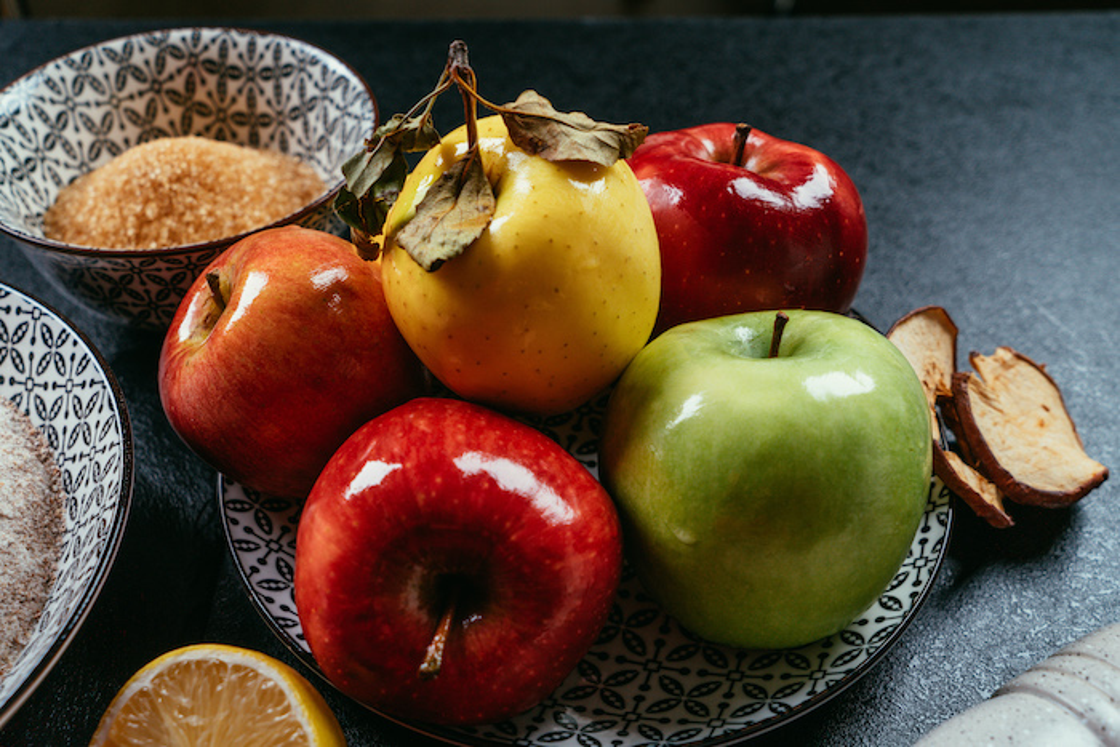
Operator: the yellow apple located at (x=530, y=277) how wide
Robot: 0.070 m.
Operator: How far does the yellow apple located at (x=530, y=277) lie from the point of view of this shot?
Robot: 0.282 m.
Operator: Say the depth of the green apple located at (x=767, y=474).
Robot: 0.281 m.
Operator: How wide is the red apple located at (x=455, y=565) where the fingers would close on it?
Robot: 0.078 m.
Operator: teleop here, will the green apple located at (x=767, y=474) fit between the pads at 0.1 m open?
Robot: Yes.
